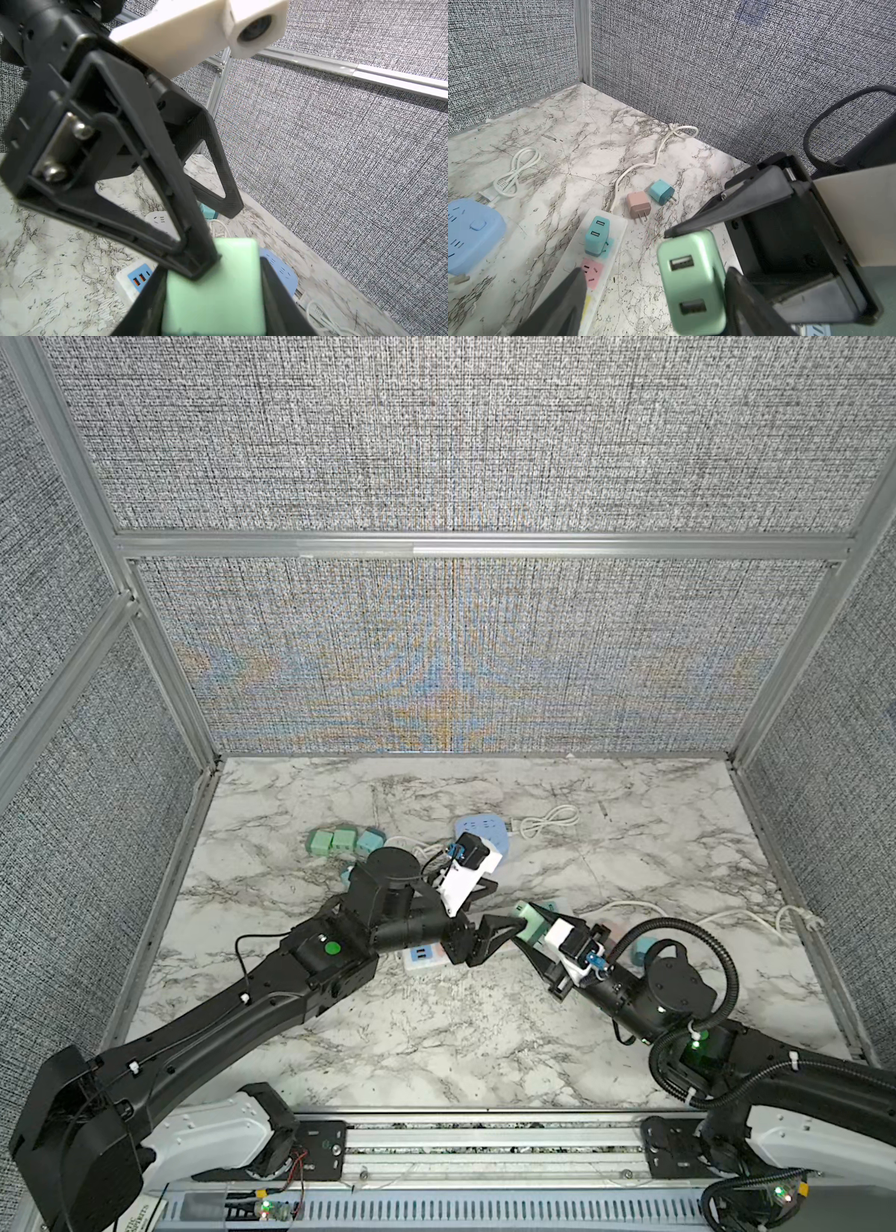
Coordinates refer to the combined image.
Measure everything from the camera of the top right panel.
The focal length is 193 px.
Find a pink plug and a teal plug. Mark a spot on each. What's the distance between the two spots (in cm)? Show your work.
Pink plug: pixel (638, 203), depth ≈ 38.7 cm
Teal plug: pixel (662, 191), depth ≈ 42.1 cm
Gap across the image ≈ 5.4 cm
Depth gap = 42.1 - 38.7 = 3.4 cm
Total distance = √(gap across the image² + depth gap²) = √(5.4² + 3.4²) = 6.4 cm
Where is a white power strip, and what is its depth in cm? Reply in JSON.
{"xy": [591, 270], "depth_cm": 28.6}
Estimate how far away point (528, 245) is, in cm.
31.7
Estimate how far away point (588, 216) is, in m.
0.34
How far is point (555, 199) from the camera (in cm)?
38.0
